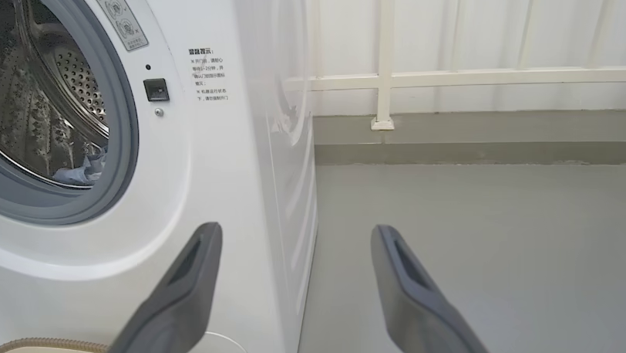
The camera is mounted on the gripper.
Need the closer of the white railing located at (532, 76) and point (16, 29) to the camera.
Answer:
Point (16, 29), it seems.
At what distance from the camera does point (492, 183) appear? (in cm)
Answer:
Depth: 102.0 cm.
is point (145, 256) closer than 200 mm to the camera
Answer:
no
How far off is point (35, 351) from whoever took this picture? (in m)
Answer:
0.486 m from the camera.
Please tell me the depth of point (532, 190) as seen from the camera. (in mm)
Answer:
Somewhere near 984 mm.
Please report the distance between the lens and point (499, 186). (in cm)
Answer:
About 100.5 cm from the camera.
